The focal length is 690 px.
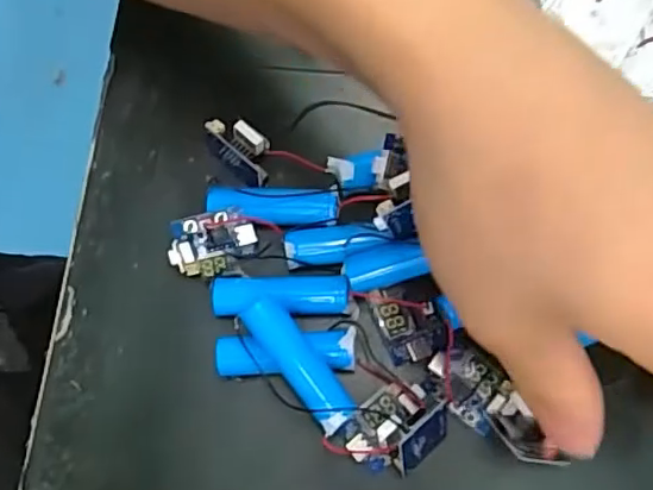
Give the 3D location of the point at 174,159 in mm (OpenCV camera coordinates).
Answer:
(-62, -35, 284)

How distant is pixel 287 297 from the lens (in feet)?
0.832

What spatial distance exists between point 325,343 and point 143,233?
0.087 m

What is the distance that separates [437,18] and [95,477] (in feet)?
0.647

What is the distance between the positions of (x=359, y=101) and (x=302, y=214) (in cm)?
5.7

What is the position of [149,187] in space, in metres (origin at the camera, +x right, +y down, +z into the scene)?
(-0.072, -0.024, 0.282)

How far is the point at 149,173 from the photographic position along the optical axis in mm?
284

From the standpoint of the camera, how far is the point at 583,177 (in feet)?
0.509

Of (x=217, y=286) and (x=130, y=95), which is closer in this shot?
(x=217, y=286)

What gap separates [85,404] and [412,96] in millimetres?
174

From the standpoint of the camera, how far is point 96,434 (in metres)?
0.255

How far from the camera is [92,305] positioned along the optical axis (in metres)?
0.267

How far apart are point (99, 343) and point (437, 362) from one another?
0.419 feet

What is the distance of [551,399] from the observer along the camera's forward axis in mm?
187

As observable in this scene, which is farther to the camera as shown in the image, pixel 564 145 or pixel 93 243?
pixel 93 243

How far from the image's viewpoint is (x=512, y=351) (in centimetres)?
17.5

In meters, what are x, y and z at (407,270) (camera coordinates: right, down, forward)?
(0.029, 0.009, 0.249)

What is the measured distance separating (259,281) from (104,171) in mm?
86

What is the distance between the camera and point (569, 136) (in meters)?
0.157

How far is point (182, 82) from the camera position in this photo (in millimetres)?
295

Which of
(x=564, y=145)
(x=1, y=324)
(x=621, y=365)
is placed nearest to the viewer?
(x=564, y=145)

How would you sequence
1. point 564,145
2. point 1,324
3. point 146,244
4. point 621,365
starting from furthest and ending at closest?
point 1,324
point 146,244
point 621,365
point 564,145
